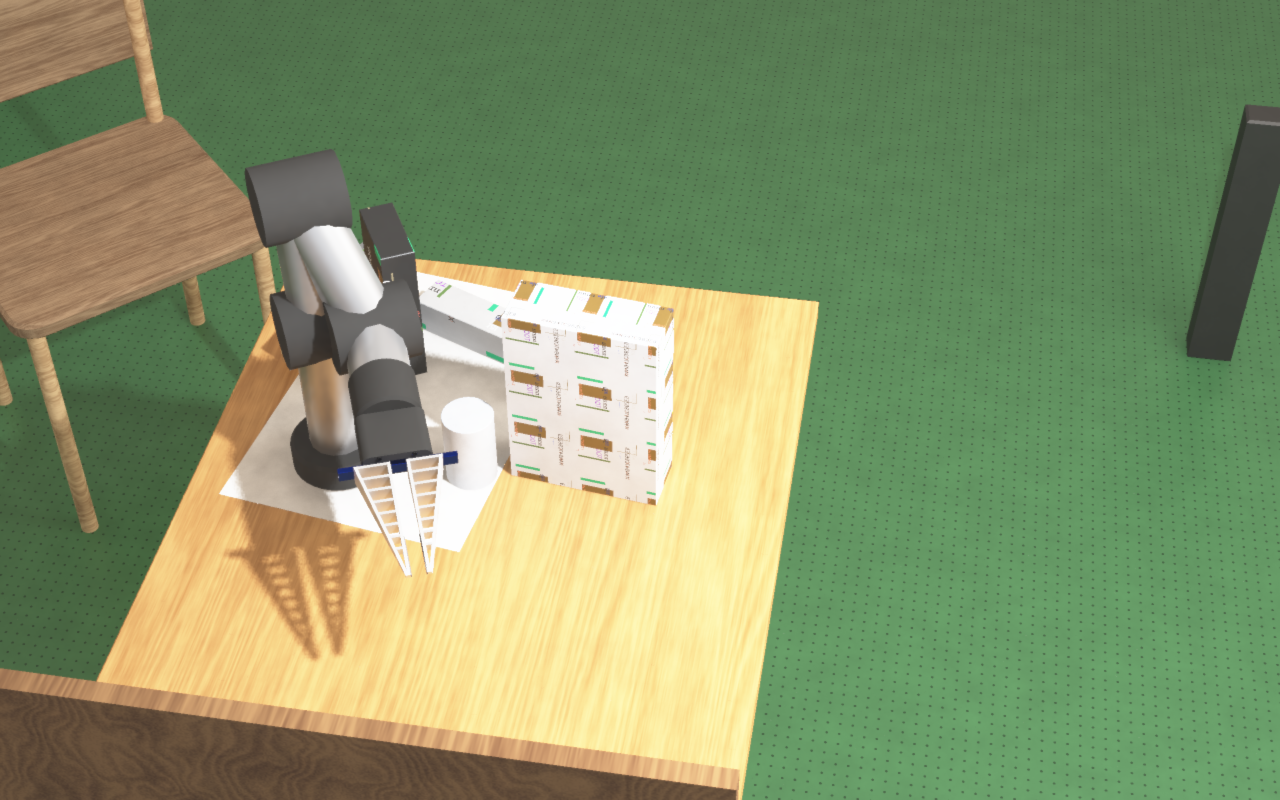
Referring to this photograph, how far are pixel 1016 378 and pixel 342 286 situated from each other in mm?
1886

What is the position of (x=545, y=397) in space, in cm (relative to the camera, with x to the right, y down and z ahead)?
(-9.8, -0.3, 201.8)

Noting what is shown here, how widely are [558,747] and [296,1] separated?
3.228 metres

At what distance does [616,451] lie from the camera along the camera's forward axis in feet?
6.698

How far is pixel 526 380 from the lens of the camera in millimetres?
2009

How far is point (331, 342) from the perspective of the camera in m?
1.965

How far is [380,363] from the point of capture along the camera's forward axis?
1.904m

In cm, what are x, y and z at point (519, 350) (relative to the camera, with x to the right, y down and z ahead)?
(-12.3, -5.0, 198.3)

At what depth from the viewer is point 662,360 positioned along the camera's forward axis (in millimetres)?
1964

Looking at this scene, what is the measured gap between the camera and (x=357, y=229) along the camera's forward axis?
12.661ft

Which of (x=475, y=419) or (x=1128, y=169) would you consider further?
(x=1128, y=169)

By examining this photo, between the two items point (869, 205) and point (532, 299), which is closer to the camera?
point (532, 299)

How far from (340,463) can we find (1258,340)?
212.8cm

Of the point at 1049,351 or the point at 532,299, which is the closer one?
the point at 532,299

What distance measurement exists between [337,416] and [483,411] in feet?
0.503

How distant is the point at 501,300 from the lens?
2.329 meters

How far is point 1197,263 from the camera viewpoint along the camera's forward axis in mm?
3775
